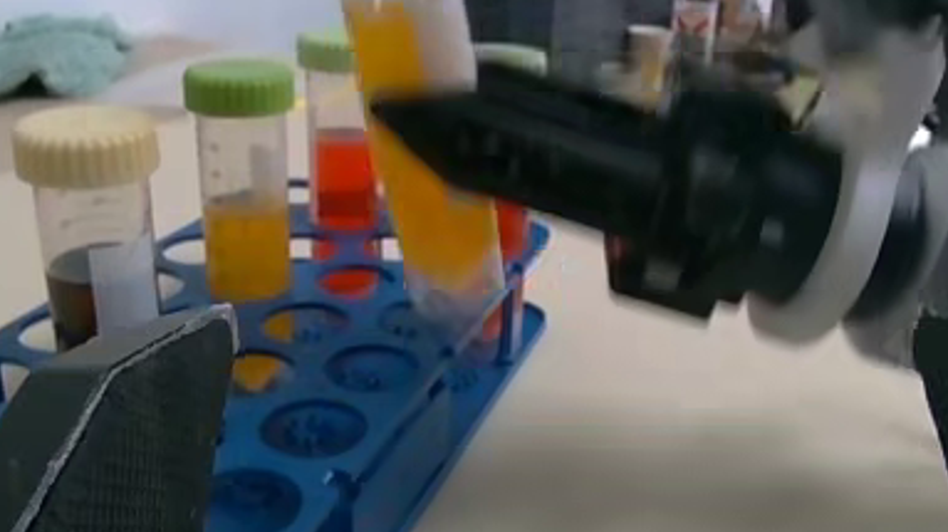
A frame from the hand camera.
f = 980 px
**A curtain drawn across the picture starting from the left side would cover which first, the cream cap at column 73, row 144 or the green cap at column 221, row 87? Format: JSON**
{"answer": "the cream cap"}

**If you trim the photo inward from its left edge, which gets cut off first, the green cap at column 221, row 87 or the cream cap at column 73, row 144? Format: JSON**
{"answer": "the cream cap"}

